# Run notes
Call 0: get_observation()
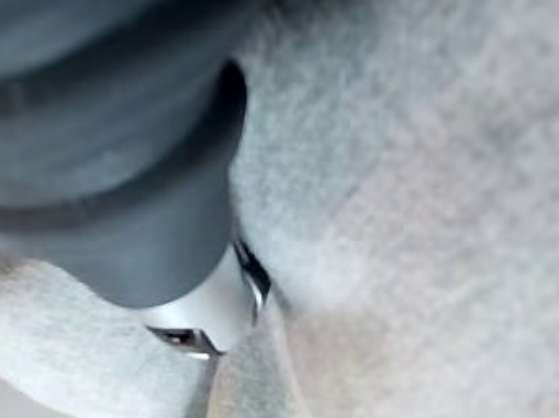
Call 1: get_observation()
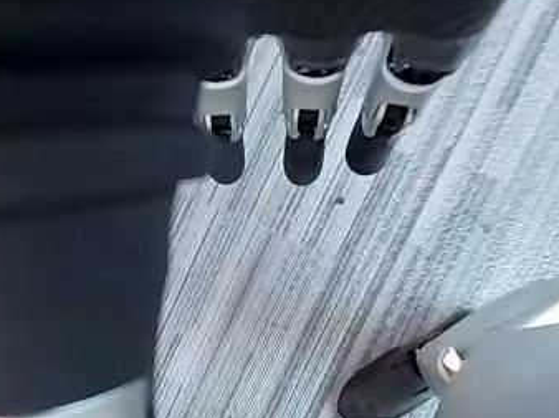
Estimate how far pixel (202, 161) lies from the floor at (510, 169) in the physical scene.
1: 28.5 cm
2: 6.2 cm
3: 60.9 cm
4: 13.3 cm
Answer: 3
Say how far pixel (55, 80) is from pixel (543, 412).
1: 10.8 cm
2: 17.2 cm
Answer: 2
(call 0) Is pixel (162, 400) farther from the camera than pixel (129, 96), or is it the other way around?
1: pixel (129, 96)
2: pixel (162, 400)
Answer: 2
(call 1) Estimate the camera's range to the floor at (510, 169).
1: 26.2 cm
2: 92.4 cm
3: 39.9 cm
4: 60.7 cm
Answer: 4
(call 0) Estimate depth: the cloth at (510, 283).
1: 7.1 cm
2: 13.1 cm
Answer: 1
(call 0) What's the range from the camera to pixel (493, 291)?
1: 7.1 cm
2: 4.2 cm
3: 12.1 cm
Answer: 1
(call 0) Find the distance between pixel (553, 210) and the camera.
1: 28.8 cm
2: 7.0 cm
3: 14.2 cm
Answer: 2
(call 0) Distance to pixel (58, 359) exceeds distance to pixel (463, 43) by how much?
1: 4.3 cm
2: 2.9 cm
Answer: 2
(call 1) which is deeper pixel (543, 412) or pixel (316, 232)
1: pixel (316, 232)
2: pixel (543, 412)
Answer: 1
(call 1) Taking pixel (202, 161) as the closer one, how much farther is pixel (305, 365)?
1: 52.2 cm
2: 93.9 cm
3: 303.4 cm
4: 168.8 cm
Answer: 1
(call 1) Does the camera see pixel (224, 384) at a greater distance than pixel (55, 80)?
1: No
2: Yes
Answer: 2
